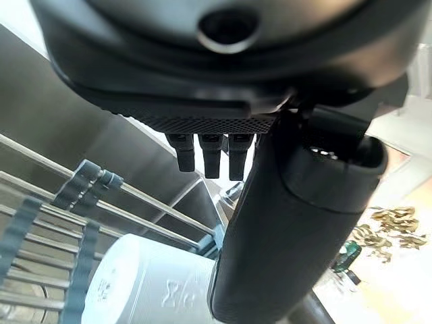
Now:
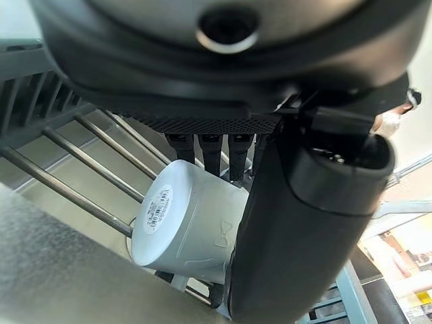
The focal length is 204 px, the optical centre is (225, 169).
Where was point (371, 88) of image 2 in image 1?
on the gripper
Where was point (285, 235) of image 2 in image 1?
on the gripper
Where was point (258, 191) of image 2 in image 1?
on the gripper
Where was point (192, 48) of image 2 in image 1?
on the gripper
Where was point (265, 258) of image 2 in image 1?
on the gripper
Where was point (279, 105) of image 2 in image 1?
on the gripper
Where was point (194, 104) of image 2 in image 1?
on the gripper
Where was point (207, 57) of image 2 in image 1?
on the gripper
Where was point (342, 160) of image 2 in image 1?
on the gripper
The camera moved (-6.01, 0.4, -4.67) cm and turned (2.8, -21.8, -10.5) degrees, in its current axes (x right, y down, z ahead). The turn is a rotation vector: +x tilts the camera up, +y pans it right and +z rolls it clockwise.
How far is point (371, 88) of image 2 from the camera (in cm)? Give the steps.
Same point in image 1: it moves with the camera, so can't triangulate
Depth: about 5.2 cm
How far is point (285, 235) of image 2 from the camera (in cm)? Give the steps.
Same point in image 1: it moves with the camera, so can't triangulate
Depth: about 6.0 cm
